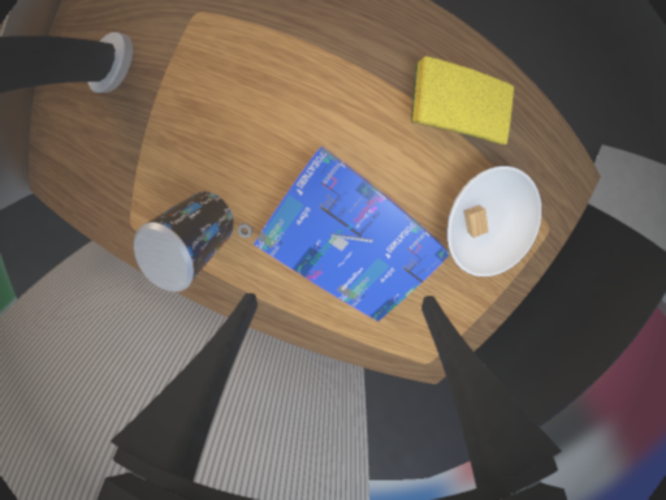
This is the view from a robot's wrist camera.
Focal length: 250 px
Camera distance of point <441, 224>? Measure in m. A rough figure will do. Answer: 0.28
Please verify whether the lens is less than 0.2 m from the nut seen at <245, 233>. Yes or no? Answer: No
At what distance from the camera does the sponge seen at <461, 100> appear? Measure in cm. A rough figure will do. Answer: 19
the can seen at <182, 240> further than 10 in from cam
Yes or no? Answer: No
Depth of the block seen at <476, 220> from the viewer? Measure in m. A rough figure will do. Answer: 0.26
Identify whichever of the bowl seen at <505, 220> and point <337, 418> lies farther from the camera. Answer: point <337, 418>
